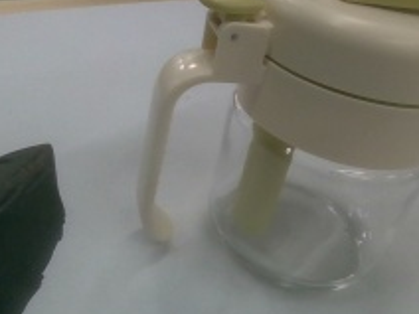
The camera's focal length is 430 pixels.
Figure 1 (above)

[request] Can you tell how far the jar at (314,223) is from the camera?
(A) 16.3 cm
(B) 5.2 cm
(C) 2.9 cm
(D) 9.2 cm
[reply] A
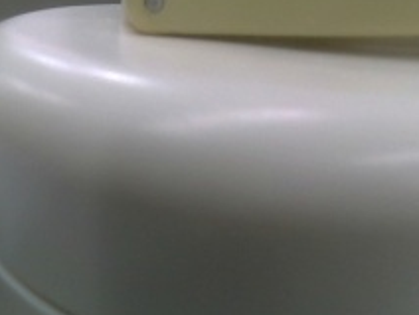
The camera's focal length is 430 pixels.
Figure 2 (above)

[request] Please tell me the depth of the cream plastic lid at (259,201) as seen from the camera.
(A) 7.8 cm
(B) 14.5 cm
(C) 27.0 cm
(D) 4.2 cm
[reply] D
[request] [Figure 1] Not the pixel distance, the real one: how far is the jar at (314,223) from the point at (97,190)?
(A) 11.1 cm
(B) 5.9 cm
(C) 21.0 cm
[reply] A
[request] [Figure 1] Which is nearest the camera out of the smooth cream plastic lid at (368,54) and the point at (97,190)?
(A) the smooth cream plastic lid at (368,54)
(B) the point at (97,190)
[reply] A
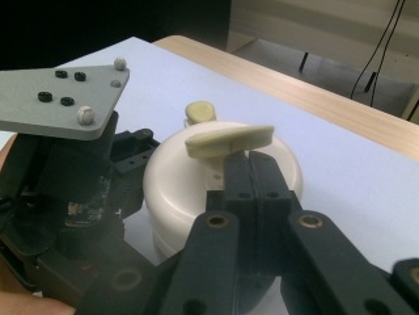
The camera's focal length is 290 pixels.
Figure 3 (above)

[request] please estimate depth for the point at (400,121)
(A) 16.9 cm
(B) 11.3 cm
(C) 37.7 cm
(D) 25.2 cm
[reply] C
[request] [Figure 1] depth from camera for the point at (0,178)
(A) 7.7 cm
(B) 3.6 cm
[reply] A
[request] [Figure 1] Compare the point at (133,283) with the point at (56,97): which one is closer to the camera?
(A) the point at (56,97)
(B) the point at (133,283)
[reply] B
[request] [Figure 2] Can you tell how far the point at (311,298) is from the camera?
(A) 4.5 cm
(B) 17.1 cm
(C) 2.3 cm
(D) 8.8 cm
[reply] A
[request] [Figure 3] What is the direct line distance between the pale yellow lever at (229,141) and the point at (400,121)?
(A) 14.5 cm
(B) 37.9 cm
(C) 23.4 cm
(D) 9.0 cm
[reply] B
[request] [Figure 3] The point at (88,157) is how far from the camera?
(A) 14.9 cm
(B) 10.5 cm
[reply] B
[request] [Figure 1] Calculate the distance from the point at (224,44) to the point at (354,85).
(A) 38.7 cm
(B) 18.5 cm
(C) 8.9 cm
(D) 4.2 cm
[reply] D
